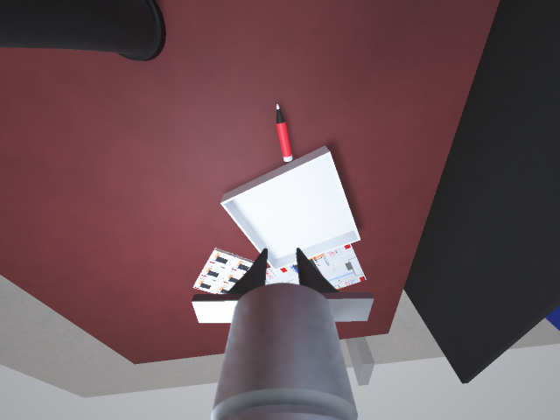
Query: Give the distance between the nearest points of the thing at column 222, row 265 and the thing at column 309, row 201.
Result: 5cm
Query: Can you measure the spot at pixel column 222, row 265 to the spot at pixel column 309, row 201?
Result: 30cm
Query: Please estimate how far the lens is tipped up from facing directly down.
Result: 35°
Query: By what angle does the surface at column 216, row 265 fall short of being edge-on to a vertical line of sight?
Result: 90°
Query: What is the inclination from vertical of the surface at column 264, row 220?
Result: 90°
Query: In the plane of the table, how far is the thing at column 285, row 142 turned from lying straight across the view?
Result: 78°
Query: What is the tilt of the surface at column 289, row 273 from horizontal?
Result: 0°
